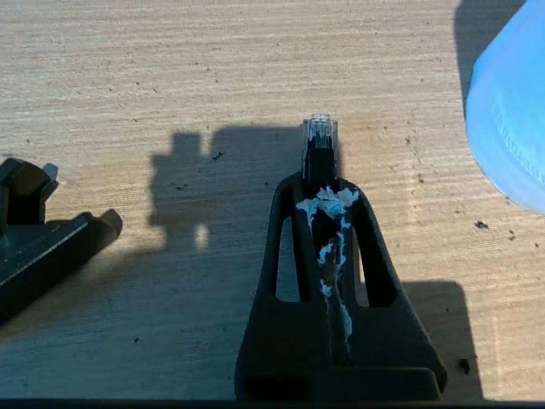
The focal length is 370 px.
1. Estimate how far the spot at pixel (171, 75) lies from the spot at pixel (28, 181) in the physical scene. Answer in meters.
0.064 meters
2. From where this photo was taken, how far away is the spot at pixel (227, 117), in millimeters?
144 millimeters
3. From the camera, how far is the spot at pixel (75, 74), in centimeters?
14.8 centimeters
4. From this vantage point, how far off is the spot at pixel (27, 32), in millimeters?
154 millimeters
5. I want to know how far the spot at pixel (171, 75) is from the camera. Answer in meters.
0.148 meters
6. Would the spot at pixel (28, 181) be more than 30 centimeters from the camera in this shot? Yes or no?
no
